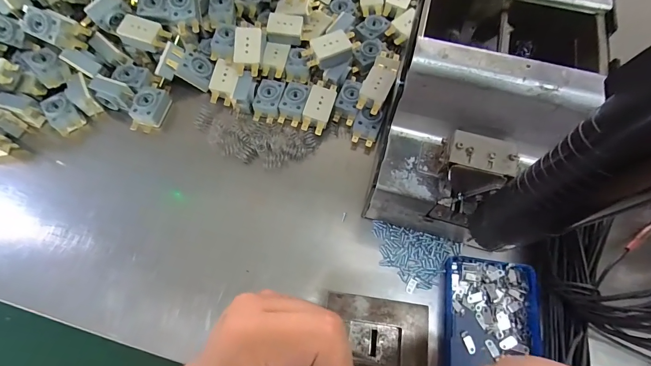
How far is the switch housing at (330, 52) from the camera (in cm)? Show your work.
Endpoints: (302, 55), (349, 38)
True size ≈ 5.3 cm
Size in the image = sqrt((349 - 302)^2 + (55 - 38)^2) = 50 px
Focal length ≈ 330 px
Depth = focal length * true size / size in the image = 330 * 5.3 / 50 = 35.0 cm
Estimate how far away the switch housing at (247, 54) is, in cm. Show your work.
Endpoints: (256, 27), (252, 76)
True size ≈ 5.1 cm
Size in the image = sqrt((256 - 252)^2 + (76 - 27)^2) = 49 px
Depth = focal length * true size / size in the image = 330 * 5.1 / 49 = 34.3 cm
